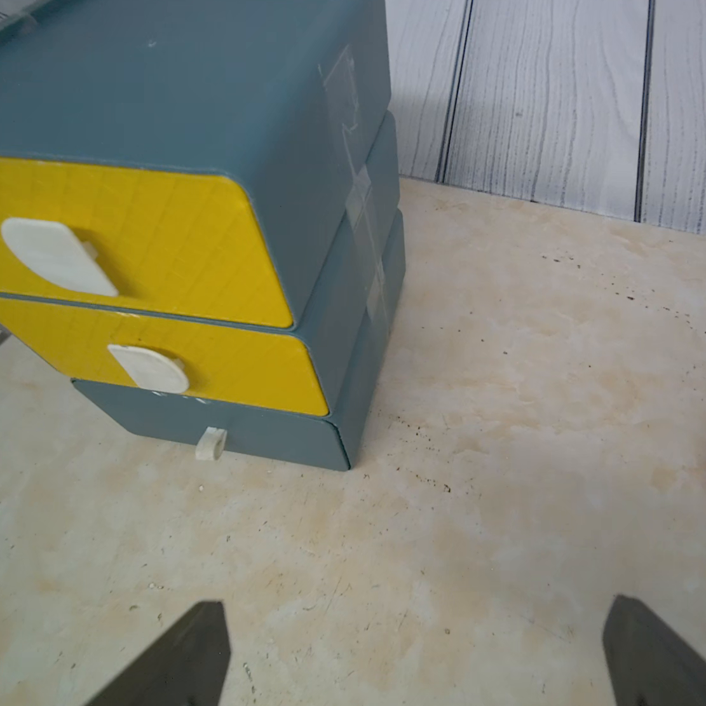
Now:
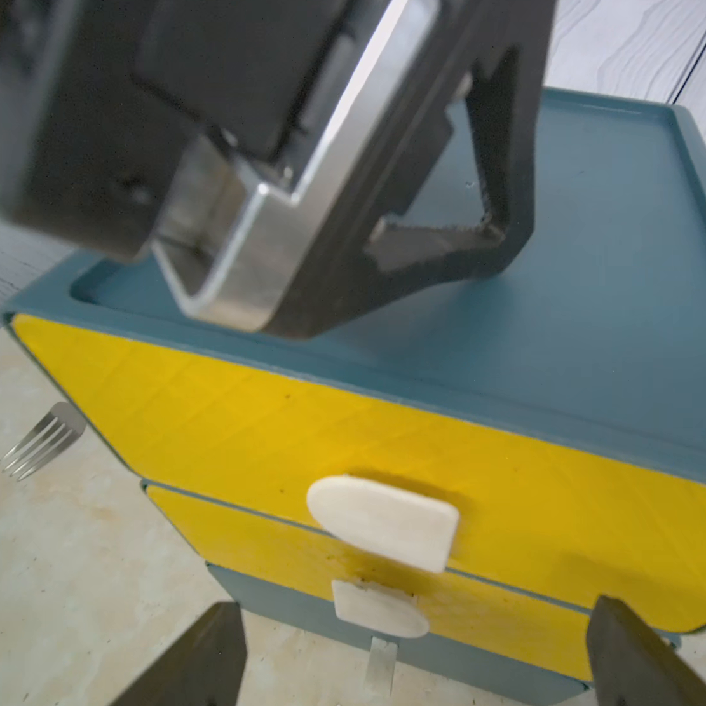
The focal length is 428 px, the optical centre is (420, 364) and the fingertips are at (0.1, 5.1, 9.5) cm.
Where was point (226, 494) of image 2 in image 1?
[11, 284]
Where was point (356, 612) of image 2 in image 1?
[142, 376]
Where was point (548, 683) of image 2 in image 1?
[315, 433]
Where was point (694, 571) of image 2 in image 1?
[228, 254]
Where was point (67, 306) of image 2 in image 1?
out of view
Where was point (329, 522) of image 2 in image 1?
[39, 271]
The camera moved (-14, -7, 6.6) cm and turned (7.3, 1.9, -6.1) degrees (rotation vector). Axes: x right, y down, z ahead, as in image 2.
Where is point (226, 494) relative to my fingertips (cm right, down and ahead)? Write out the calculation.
Same point in image 1: (11, 284)
Lens distortion: small
Corrected for the turn = (11, 284) rotated by (-7.3, -1.9, 6.1) degrees = (1, 294)
Parallax in x = 1 - 226 = -225 px
Pixels from centre = 1 - 420 = -419 px
Depth = (focal length * move right - pixels from centre * move ahead) / parallax = (428 * (-14) - (-419) * 6.6) / (-225) = (-5992 - (-2765.4)) / (-225) = -3226.6 / (-225) = 14.3 cm
Right of the camera ~ -6.5 cm
Down from the camera ~ 4.0 cm
From the fingertips = (right, down, depth) - fingertips = (-6.5, 4.0, 14.3) - (0.1, 5.1, 9.5) = (-6.6, -1.1, 4.8) cm
Is that point where the fingertips would close? no
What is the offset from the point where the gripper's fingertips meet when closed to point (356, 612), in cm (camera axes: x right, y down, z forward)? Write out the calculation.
Same point in image 1: (142, 376)
Lens distortion: small
Corrected for the turn = (142, 376) rotated by (-7.3, -1.9, 6.1) degrees = (117, 400)
Parallax in x = 117 - 356 = -239 px
Pixels from centre = 117 - 420 = -303 px
Depth = (focal length * move right - pixels from centre * move ahead) / parallax = (428 * (-14) - (-303) * 6.6) / (-239) = (-5992 - (-1999.8)) / (-239) = -3992.2 / (-239) = 16.7 cm
Right of the camera ~ -2.5 cm
Down from the camera ~ 9.0 cm
From the fingertips = (right, down, depth) - fingertips = (-2.5, 9.0, 16.7) - (0.1, 5.1, 9.5) = (-2.6, 3.9, 7.2) cm
Is that point where the fingertips would close? no
